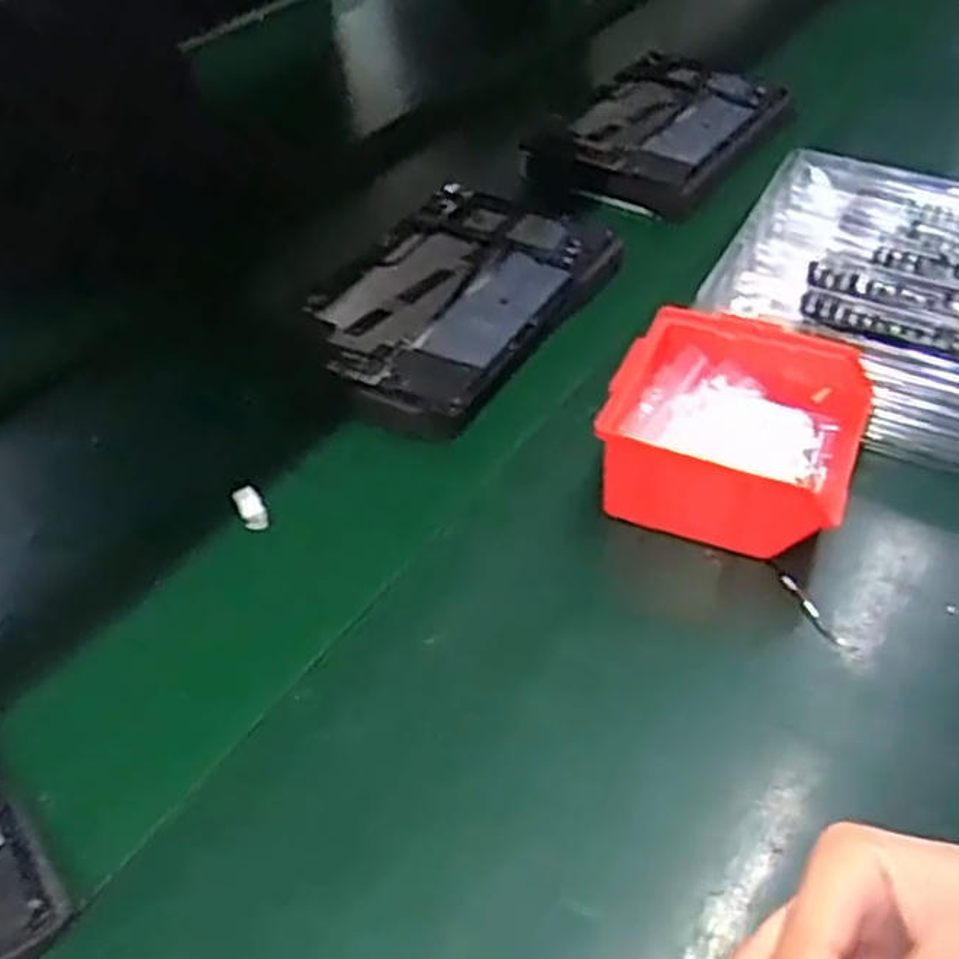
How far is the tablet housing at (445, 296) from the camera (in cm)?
66.9
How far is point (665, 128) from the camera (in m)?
0.846
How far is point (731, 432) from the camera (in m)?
0.519
